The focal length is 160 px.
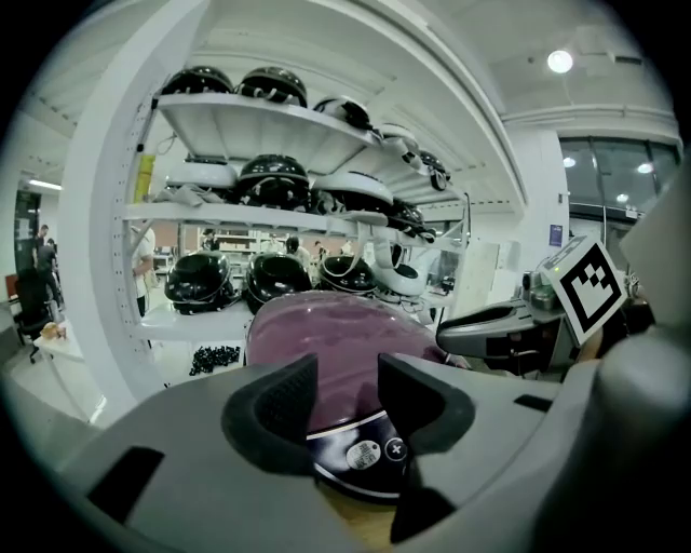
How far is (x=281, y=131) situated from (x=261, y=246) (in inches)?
175.94

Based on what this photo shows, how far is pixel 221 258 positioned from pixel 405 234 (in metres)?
0.981

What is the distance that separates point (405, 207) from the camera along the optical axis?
82.3 centimetres

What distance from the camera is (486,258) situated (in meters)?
3.070

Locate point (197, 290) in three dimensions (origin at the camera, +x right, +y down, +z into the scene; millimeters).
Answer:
(-621, 68, 537)

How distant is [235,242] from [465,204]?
17.409ft

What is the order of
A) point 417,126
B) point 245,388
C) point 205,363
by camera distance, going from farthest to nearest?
point 417,126 > point 205,363 > point 245,388

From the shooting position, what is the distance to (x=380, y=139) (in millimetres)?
594

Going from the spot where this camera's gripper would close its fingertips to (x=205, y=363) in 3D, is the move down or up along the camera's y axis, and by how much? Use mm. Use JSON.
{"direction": "down", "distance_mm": 454}

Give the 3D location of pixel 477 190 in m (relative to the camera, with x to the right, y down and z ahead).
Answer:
(2.755, -1.752, 2.688)

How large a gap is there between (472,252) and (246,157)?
446.9 cm

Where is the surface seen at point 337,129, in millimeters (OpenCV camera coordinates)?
(-38, -579, 529)

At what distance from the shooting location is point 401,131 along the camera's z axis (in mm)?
650

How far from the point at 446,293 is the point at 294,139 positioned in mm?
2150

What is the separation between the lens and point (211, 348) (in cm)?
74.3

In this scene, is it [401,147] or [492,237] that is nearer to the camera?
[401,147]

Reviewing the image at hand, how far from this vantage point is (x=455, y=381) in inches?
2.38

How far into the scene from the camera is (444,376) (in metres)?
0.067

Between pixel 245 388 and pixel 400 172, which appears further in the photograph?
pixel 400 172

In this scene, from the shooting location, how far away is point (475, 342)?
125mm

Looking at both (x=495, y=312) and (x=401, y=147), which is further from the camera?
(x=401, y=147)

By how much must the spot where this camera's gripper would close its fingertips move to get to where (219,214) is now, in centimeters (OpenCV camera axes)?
(-40.7, -23.9, 31.2)

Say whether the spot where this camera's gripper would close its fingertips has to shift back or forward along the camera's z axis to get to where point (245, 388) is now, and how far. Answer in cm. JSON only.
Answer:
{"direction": "back", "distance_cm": 5.4}

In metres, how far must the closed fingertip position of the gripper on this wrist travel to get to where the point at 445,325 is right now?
0.127

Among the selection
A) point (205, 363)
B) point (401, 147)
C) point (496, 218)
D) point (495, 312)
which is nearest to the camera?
point (495, 312)

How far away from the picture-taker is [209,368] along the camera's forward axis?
67.8 centimetres

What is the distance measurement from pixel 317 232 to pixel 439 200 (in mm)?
1256
